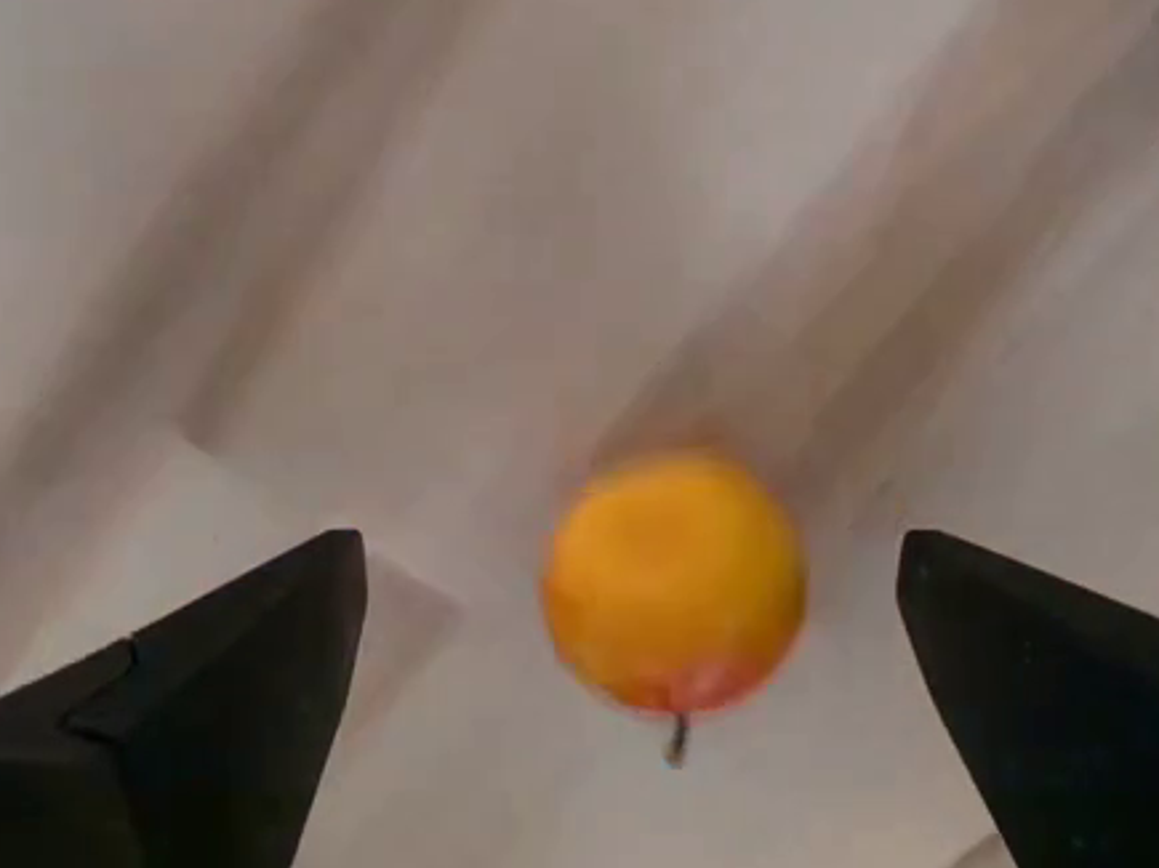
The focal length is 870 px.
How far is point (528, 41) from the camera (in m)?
0.09
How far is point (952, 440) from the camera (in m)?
0.11
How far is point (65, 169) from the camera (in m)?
0.10
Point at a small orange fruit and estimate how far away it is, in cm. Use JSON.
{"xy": [675, 579], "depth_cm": 9.3}
